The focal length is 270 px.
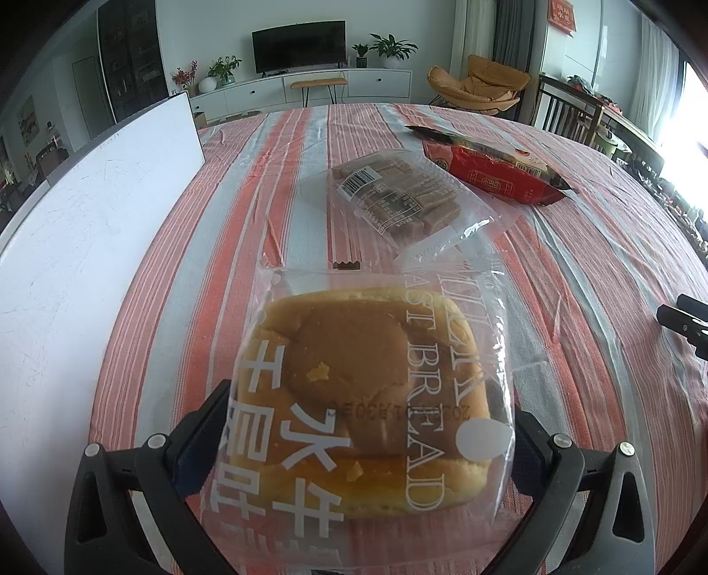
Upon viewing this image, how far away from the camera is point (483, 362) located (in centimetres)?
7.8

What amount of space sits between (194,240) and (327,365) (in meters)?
0.17

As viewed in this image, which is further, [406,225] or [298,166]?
[298,166]

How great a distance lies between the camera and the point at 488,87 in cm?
141.5

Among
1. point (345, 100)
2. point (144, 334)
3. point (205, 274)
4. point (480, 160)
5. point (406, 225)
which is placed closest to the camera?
point (144, 334)

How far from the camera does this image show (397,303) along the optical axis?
0.09 meters

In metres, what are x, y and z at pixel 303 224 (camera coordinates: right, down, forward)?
(-0.038, -0.056, 0.184)

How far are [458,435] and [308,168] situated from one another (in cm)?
25.2

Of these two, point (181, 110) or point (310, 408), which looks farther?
point (181, 110)

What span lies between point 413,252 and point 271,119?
0.39m

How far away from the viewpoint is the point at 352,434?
64 mm

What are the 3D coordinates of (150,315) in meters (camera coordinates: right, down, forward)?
(-0.133, 0.007, 0.138)

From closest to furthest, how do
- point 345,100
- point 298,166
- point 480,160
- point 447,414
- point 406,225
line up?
point 447,414, point 406,225, point 480,160, point 298,166, point 345,100

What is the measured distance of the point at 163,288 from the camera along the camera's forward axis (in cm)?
15.1

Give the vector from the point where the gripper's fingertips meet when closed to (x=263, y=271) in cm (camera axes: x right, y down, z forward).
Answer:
(-5.6, -5.4, 2.6)

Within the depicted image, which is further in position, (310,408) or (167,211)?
(167,211)

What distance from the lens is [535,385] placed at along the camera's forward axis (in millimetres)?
114

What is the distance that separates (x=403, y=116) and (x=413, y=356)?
435mm

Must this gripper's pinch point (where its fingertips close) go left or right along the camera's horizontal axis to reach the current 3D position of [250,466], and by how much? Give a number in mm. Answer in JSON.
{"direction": "left", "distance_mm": 29}

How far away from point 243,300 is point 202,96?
3004 mm

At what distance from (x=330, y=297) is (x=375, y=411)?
3.9 centimetres

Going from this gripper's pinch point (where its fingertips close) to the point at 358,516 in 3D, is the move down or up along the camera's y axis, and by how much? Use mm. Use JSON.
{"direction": "down", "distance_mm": 17}

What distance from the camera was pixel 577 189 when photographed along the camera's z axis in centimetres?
25.5

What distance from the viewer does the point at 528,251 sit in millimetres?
173

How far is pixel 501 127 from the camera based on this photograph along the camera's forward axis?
0.39m

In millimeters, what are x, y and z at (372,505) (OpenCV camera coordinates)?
(3, 49, 53)

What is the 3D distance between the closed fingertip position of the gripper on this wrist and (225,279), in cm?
9.9
